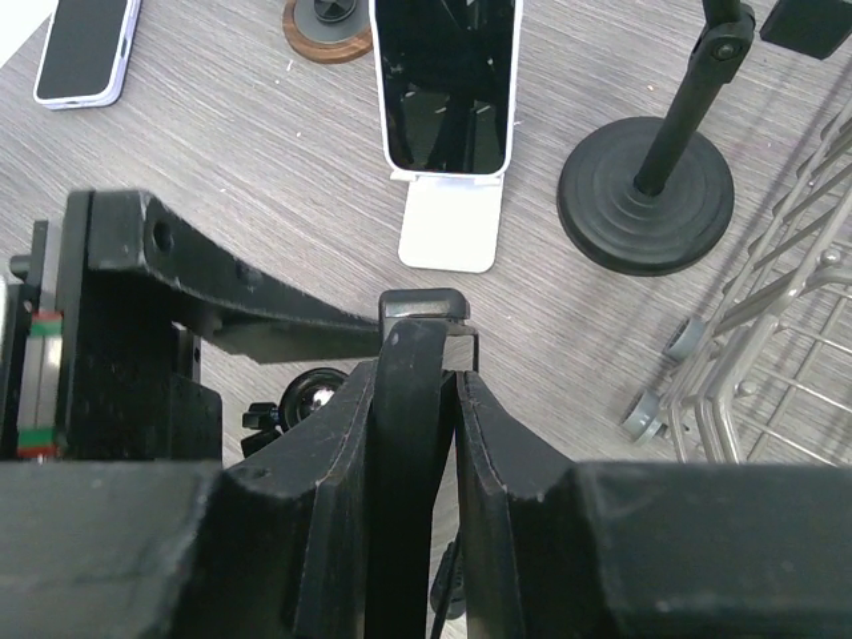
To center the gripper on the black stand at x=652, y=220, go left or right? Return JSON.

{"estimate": "right"}

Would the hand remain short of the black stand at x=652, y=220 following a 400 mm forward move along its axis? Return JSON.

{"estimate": false}

